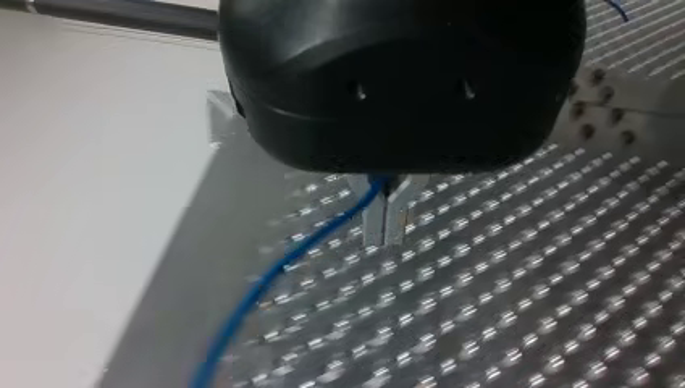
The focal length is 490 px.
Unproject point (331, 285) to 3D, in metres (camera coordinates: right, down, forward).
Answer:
(-0.008, 0.038, 0.244)

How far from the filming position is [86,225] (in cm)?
26.7

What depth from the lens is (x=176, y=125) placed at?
1.133 feet

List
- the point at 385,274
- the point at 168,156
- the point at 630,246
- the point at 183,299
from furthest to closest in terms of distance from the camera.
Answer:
the point at 168,156 → the point at 630,246 → the point at 385,274 → the point at 183,299

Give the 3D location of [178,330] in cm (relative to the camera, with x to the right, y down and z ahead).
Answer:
(-7.5, 5.4, 21.8)

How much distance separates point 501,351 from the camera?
9.00 inches

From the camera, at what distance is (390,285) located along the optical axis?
0.248m

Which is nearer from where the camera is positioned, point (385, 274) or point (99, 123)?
point (385, 274)

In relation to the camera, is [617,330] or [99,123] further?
[99,123]

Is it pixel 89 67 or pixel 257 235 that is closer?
pixel 257 235

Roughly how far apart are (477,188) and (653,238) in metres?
0.107

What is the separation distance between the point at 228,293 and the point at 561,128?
0.895 ft

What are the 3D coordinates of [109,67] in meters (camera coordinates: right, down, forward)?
(-0.190, -0.113, 0.392)

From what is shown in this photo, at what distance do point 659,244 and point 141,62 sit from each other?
0.396 meters

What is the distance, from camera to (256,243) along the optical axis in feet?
0.847

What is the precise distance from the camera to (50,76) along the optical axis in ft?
1.225

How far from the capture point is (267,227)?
0.267m

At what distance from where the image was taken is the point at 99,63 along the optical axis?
0.394m

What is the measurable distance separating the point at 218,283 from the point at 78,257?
0.251 feet

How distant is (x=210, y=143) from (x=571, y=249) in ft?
0.778

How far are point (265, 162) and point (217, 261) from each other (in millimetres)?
81

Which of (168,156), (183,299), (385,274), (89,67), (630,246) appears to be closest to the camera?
(183,299)

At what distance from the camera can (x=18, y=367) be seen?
206 mm
